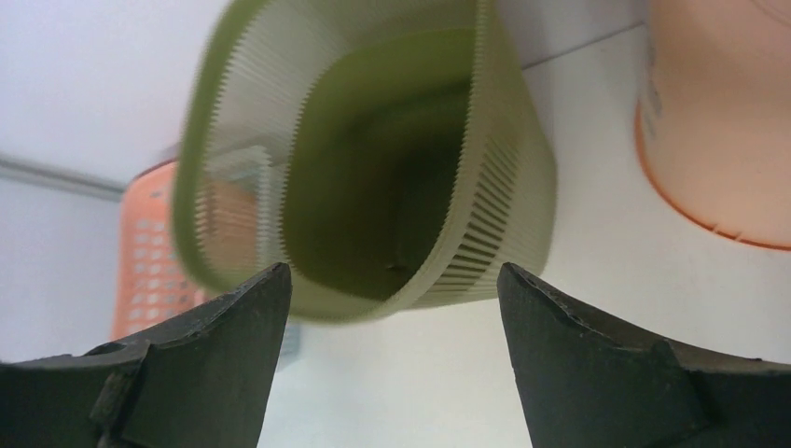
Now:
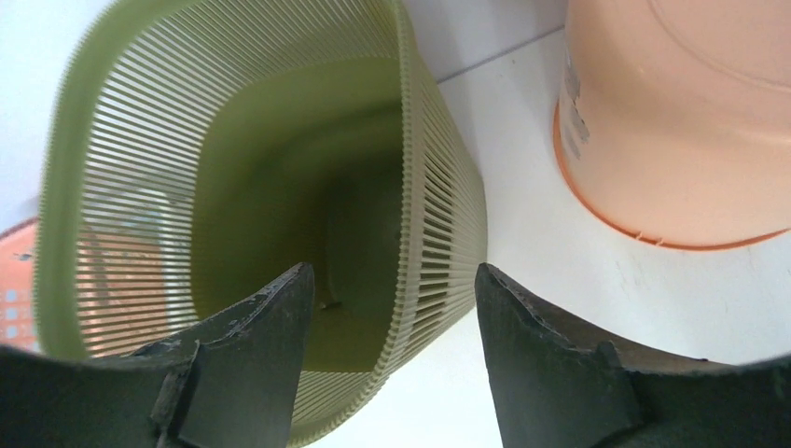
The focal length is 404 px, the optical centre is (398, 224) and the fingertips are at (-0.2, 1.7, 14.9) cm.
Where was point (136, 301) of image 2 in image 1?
[235, 239]
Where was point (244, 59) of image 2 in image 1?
[350, 26]
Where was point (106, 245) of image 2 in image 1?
[218, 193]
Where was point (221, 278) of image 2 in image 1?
[300, 231]
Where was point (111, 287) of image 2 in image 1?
[218, 227]
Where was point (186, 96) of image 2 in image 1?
[297, 61]
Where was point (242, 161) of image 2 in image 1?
[335, 129]
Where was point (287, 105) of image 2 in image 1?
[380, 77]
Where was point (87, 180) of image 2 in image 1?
[210, 137]
